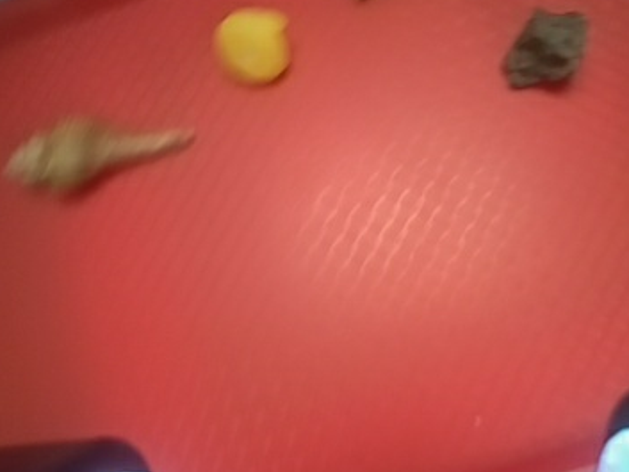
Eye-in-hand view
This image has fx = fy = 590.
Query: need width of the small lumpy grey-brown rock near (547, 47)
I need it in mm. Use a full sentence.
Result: The true width of the small lumpy grey-brown rock near (547, 47) is 33 millimetres.
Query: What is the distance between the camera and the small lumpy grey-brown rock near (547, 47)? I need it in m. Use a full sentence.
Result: The camera sees the small lumpy grey-brown rock near (547, 47) at a depth of 0.249 metres.
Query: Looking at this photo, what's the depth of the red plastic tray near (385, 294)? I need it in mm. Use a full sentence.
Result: From where the picture was taken, the red plastic tray near (385, 294) is about 269 millimetres away.
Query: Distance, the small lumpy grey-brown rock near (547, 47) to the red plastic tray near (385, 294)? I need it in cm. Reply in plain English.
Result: Straight-line distance, the small lumpy grey-brown rock near (547, 47) to the red plastic tray near (385, 294): 12.9 centimetres.
